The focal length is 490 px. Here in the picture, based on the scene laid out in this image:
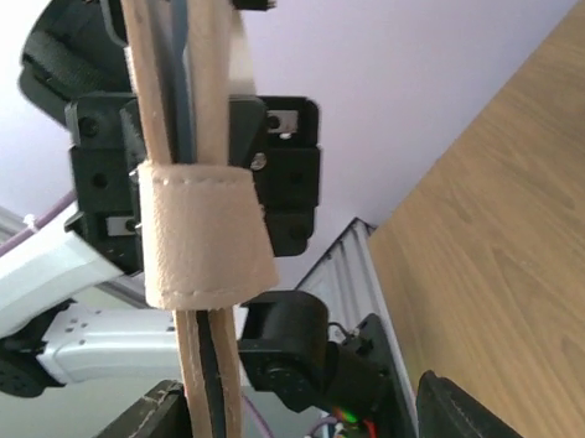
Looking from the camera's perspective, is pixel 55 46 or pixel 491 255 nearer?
pixel 55 46

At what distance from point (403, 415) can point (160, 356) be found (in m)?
0.218

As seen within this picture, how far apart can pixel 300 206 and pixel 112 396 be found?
81.3 cm

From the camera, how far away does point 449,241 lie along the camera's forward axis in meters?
0.502

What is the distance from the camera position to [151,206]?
82 mm

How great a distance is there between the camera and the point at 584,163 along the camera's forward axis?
39.6 centimetres

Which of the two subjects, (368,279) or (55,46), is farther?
(368,279)

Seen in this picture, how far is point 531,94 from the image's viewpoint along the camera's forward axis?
51.8cm

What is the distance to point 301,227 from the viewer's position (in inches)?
9.09

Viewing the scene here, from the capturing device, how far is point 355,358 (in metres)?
0.439

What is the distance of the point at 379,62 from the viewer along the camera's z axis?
61.4cm

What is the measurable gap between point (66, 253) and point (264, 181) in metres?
0.200

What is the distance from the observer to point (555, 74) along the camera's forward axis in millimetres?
498

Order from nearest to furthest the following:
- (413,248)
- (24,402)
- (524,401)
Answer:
(524,401) → (413,248) → (24,402)

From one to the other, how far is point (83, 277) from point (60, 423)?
710 millimetres

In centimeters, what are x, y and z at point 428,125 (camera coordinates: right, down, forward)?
(18.3, -12.6, 65.4)

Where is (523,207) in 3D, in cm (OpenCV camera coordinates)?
(20.8, -1.1, 43.1)

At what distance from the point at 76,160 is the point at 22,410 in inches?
35.46

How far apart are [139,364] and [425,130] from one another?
463mm

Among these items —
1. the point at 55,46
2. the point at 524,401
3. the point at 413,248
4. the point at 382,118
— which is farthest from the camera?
the point at 382,118

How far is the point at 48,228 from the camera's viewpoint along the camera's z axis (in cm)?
36.3

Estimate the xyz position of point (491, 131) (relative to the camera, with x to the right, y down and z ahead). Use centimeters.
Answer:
(22.5, -9.9, 54.6)

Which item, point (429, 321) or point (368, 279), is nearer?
point (429, 321)
